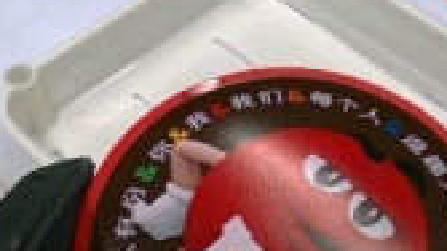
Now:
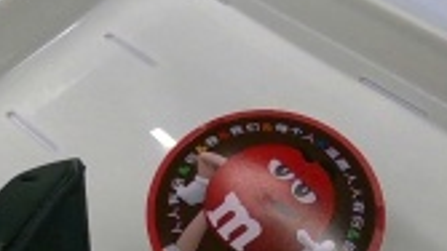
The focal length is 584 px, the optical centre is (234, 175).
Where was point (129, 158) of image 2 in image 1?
hidden
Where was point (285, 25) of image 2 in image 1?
[363, 45]
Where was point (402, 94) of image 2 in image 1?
out of view
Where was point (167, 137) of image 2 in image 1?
hidden
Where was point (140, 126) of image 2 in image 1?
hidden
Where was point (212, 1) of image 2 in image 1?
[303, 20]
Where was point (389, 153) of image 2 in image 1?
out of view
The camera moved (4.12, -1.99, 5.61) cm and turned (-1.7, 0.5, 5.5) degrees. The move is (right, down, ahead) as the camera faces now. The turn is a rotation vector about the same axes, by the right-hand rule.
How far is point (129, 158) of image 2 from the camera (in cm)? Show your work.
Same point in image 1: hidden, so can't triangulate
Depth by eye ~ 25.5 cm
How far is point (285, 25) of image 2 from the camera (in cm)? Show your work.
Same point in image 1: (363, 45)
Lens distortion: small
Without the rotation = (363, 45) rotated by (1.7, -0.5, -5.5) degrees = (345, 15)
Parallax in x = 345 - 285 = 60 px
Pixels from centre = 345 - 234 = 111 px
Depth = (focal length * move right - pixels from centre * move ahead) / parallax = (584 * 4.12 - 111 * 5.61) / 60 = (2406.08 - 622.71) / 60 = 1783.37 / 60 = 29.7 cm
